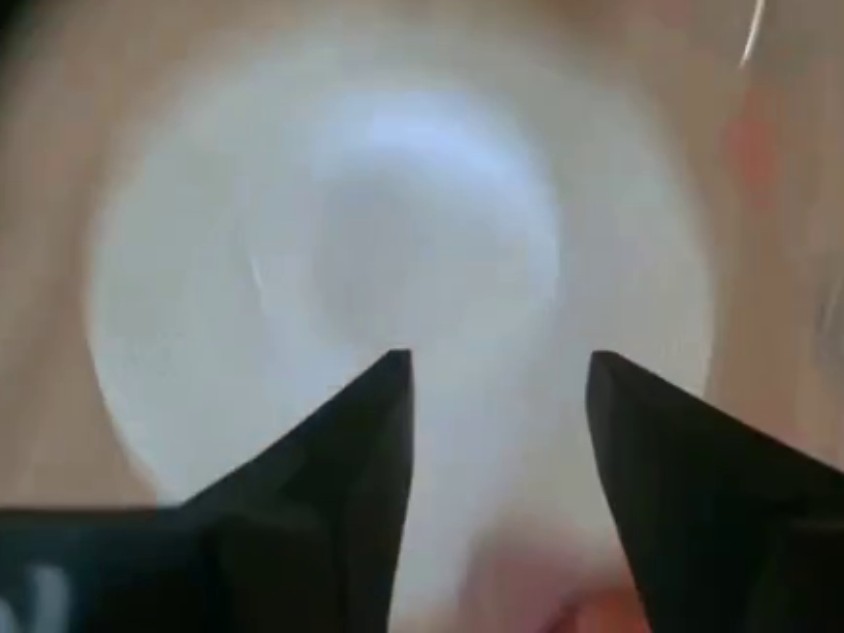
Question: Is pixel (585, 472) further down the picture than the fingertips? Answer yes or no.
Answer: yes

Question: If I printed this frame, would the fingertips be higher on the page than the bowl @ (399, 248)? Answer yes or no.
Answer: no

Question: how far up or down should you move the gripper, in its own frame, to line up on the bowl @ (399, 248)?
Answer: 6.3 cm down

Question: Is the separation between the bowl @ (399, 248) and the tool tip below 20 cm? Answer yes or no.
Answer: no

